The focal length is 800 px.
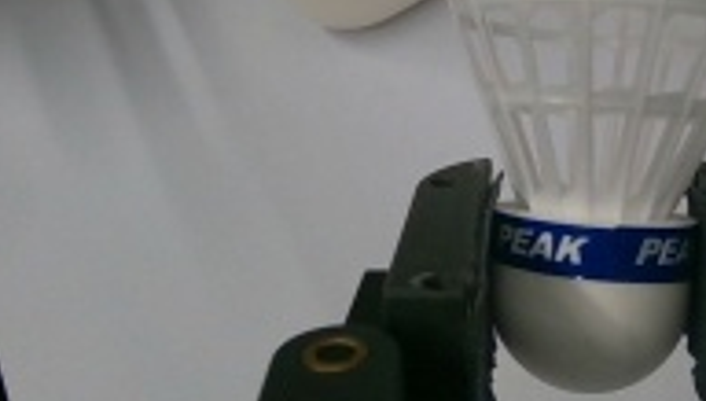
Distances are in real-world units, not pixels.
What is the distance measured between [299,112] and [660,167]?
0.24m

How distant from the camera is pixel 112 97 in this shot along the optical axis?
34.1cm

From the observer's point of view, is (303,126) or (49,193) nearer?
(303,126)

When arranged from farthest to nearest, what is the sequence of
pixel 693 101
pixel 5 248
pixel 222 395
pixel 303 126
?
pixel 5 248
pixel 303 126
pixel 222 395
pixel 693 101

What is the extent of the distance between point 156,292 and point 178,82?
0.09 metres

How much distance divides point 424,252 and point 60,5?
0.33 metres

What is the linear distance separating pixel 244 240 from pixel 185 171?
0.136ft

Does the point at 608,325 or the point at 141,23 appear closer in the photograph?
the point at 608,325

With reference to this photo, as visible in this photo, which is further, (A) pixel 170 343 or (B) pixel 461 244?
(A) pixel 170 343

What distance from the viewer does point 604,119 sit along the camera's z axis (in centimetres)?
7.0

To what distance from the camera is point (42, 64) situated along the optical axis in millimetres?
360

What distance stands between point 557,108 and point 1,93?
333 mm

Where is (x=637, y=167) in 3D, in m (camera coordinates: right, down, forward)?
(0.027, -0.003, 0.072)

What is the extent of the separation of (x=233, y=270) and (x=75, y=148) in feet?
0.31

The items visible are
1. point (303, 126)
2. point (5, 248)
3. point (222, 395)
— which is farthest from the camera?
point (5, 248)

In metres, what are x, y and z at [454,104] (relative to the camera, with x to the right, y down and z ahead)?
(0.036, -0.033, 0.276)

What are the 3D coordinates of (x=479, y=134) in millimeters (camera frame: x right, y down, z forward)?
(43, -22, 267)

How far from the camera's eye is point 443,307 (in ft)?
0.23

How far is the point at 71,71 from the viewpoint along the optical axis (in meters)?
0.35

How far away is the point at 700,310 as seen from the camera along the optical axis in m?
0.08

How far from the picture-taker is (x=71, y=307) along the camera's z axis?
30.7 cm

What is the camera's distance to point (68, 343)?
0.30 metres

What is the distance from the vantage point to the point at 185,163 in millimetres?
314
